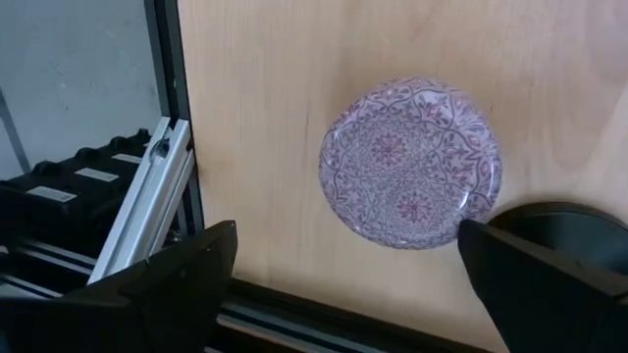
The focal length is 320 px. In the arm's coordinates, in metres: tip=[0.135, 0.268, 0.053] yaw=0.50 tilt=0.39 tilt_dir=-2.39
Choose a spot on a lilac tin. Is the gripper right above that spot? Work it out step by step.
Lilac tin: pixel (410, 161)
Spot straight below the gripper: (353, 218)
Offset right in the picture: about 0.017 m
Offset up in the picture: about 0.024 m
Picture right, in the arm's axes = (cos(yaw), sin(yaw)) = (cos(0.50), sin(0.50)) = (0.878, 0.479)
Picture up, in the arm's axes = (-sin(yaw), cos(yaw)) = (-0.479, 0.878)
Move = offset right * picture right + offset up * picture up = 0.017 * (0.878, 0.479) + 0.024 * (-0.479, 0.878) = (0.003, 0.029) m
Target = tip + move = (0.135, 0.268) + (0.003, 0.029) = (0.138, 0.297) m
Length of the move = sqrt(0.003^2 + 0.029^2) = 0.029 m
Lined up (within 0.02 m)? 0.029 >= 0.02, so no
